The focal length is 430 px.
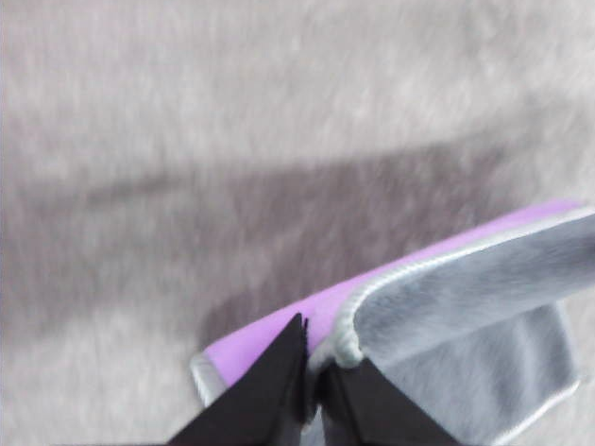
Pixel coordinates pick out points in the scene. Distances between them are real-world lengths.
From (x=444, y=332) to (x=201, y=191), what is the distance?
0.13 meters

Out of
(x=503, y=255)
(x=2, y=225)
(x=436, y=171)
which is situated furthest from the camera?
(x=436, y=171)

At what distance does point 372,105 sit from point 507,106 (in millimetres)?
103

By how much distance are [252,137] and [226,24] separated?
0.05m

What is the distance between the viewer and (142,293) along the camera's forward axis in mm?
176

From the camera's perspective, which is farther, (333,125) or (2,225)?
(333,125)

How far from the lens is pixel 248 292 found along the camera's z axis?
0.19m

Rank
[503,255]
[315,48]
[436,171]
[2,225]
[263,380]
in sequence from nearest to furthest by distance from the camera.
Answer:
[263,380]
[2,225]
[503,255]
[315,48]
[436,171]

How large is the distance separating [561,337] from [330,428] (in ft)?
0.78

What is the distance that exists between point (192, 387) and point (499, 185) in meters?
0.21

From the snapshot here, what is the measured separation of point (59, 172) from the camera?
6.55 inches

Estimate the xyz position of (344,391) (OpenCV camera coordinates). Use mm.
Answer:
(9, 33, 84)

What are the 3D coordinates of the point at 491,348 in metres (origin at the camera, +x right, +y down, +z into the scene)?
(0.112, 0.072, 0.245)

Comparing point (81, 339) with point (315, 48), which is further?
point (315, 48)

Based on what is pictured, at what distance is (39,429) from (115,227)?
0.257 feet

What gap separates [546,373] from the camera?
264 mm

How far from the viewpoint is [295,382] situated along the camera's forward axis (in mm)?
92

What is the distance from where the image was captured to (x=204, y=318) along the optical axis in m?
0.18

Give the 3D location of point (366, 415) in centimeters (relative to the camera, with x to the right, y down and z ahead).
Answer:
(1.2, 3.4, 7.6)

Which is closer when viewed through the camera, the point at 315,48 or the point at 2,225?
the point at 2,225

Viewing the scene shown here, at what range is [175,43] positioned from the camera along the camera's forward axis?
0.610 ft

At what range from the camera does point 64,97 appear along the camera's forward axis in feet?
0.55

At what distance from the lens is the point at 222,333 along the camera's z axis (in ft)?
0.62
